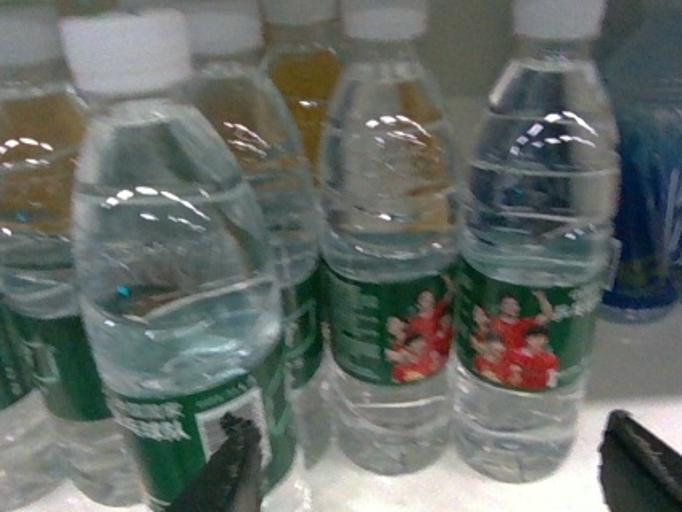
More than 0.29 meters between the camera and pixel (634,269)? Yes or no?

Yes

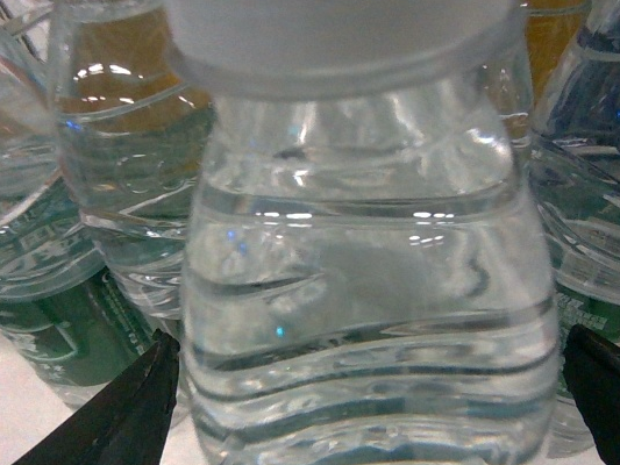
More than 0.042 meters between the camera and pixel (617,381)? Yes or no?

Yes

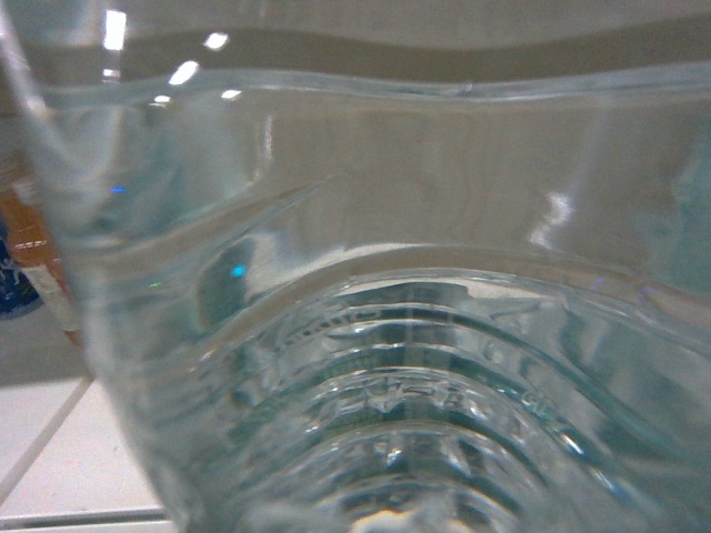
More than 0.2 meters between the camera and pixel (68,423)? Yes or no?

Yes

